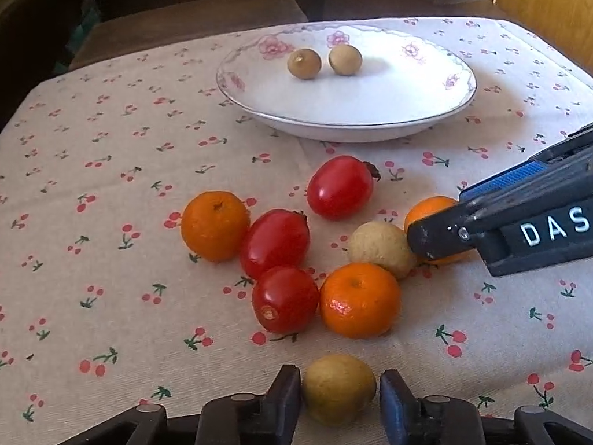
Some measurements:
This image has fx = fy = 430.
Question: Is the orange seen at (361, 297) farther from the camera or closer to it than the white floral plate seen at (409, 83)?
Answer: Closer

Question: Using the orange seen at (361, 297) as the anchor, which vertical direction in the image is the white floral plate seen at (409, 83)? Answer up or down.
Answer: Up

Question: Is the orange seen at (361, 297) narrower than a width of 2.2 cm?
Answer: No

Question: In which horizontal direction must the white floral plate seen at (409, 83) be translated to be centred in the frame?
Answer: Left

